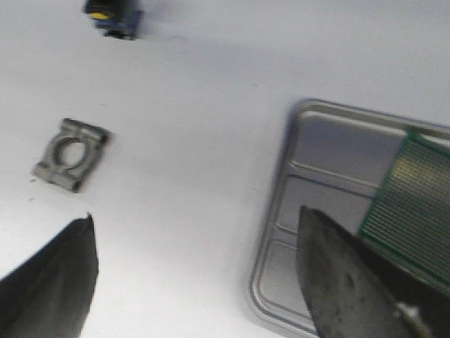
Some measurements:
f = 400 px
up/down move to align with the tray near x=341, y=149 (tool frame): 36 mm down
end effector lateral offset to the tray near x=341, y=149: 101 mm to the right
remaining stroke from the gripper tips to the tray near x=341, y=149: 157 mm
